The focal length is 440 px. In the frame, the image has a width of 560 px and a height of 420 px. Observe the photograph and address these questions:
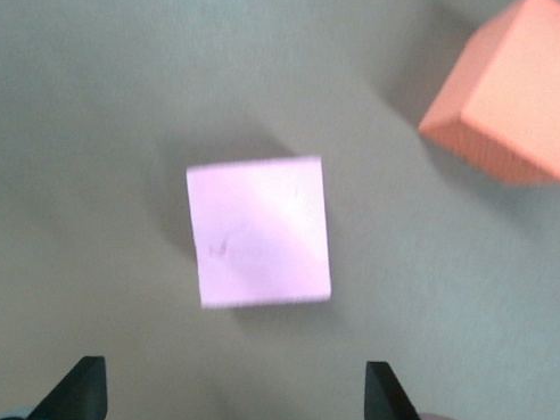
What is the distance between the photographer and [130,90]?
25.0cm

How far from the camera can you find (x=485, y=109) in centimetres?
19.6

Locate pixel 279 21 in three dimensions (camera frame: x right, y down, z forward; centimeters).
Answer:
(0.0, -10.6, 24.8)

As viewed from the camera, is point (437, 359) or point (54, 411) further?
point (437, 359)

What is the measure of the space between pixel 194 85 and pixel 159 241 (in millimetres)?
92

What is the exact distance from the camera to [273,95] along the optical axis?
0.252m

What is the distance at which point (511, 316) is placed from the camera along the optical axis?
264 millimetres

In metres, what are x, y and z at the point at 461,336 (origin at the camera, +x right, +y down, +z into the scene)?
(0.108, 0.075, 0.264)

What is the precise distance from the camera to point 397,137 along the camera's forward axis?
0.254 meters

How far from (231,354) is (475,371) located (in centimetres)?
14.7

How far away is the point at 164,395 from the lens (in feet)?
0.871

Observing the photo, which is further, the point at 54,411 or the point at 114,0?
the point at 114,0

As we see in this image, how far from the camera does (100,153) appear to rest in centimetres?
25.3

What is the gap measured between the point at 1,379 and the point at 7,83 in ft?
0.589

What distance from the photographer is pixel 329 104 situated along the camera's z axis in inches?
9.94

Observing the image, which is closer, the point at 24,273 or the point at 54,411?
the point at 54,411

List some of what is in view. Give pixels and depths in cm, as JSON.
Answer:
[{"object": "pink block", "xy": [258, 231], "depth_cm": 19.8}, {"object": "orange block", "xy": [527, 85], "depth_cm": 19.5}]

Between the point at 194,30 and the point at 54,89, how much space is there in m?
0.088
